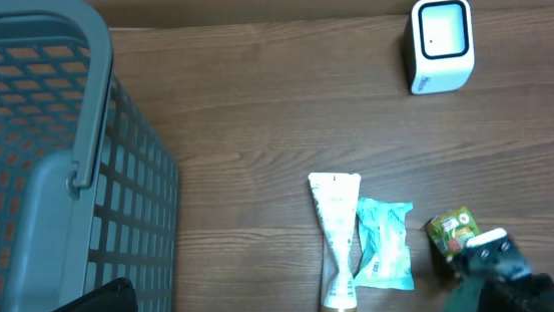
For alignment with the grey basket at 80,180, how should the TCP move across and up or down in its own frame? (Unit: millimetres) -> Left by 155 mm, down by 27 mm.
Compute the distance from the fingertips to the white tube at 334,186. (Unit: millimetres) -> 381 mm.
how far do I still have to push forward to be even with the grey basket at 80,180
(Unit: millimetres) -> 133 mm.
